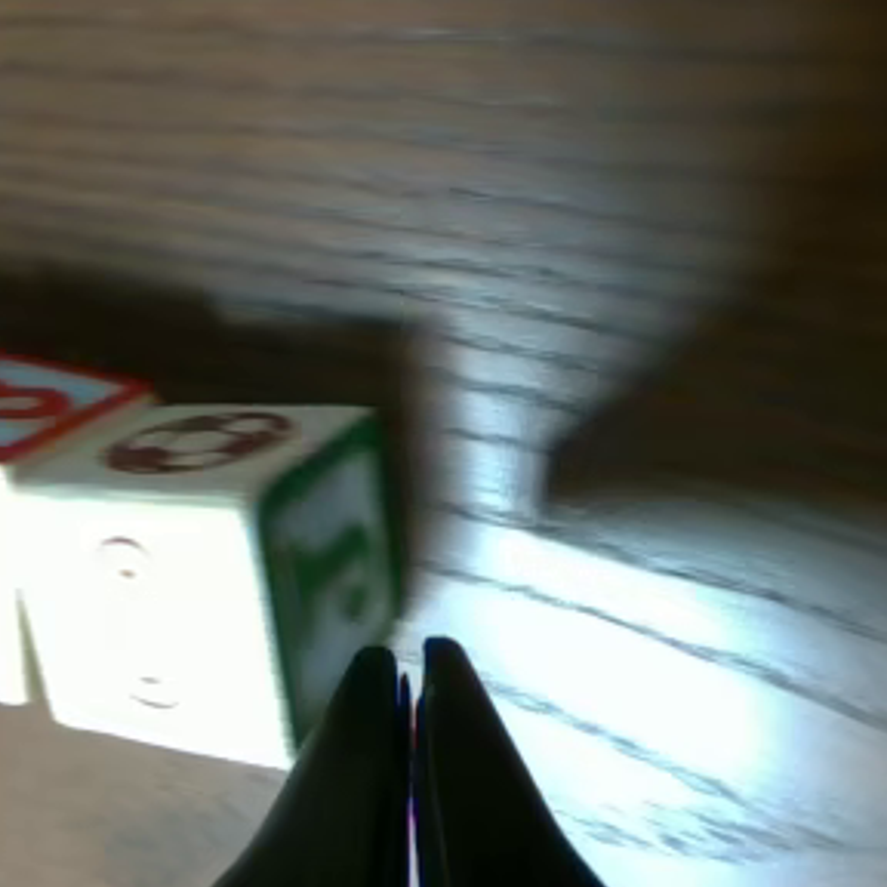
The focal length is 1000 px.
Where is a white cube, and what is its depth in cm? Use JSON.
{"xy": [210, 583], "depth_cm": 9.5}
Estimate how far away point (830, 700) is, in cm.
10.6
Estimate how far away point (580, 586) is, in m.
0.11
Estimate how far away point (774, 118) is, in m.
0.09
